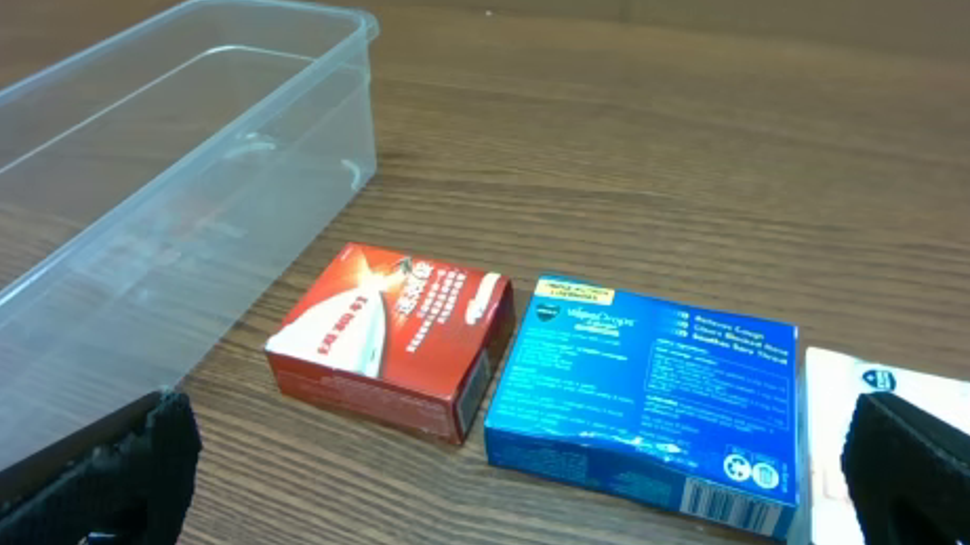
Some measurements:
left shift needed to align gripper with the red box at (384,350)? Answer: yes
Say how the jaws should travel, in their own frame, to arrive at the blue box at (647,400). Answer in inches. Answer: 2.0 in to the right, then 4.3 in down, then 5.0 in forward
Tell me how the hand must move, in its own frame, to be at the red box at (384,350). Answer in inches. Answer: 2.1 in to the left, then 4.2 in down, then 6.0 in forward
